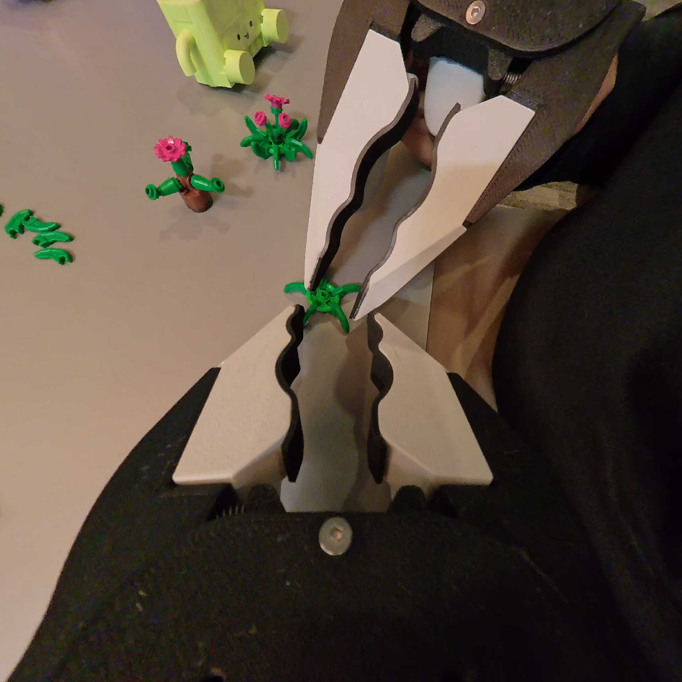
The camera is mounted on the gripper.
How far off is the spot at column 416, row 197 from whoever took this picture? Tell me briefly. Estimated at 18.9 centimeters.
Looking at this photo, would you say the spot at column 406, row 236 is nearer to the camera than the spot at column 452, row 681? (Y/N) N
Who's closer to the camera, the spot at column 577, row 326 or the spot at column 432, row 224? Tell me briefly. The closer one is the spot at column 432, row 224.
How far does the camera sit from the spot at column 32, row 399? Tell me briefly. Maybe 14.2 centimeters.
